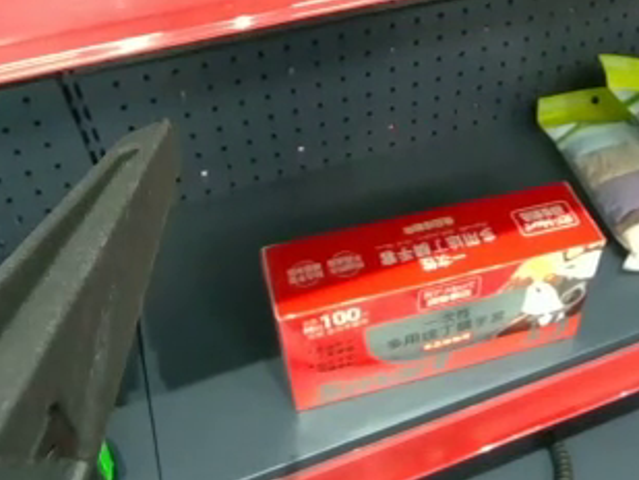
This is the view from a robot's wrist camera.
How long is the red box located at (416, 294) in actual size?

23.0 centimeters

